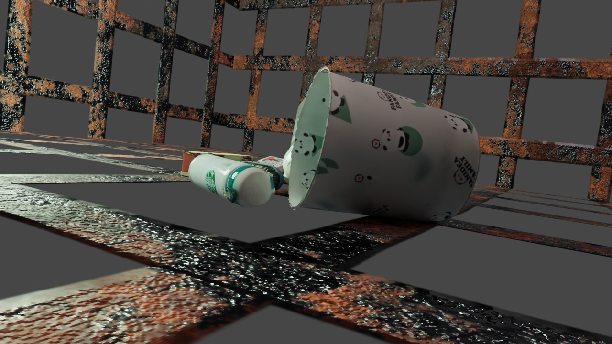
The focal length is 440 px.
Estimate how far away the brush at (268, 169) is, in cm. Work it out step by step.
Opposite edges: (243, 160), (278, 189)
Physical size across the view ≈ 9.4 cm
Size in the image = √((278 - 243)² + (189 - 160)²) = 45 px
Distance = focal length · physical size / size in the image = 440 · 9.4 / 45 = 91.9 cm
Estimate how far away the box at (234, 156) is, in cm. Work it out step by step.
Opposite edges: (182, 156), (253, 160)
Physical size across the view ≈ 17.1 cm
Size in the image = √((253 - 182)² + (160 - 156)²) = 71 px
Distance = focal length · physical size / size in the image = 440 · 17.1 / 71 = 106.0 cm
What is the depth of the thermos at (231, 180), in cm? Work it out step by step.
Opposite edges: (189, 164), (271, 195)
Physical size across the view ≈ 14.2 cm
Size in the image = √((271 - 189)² + (195 - 164)²) = 88 px
Distance = focal length · physical size / size in the image = 440 · 14.2 / 88 = 71.0 cm
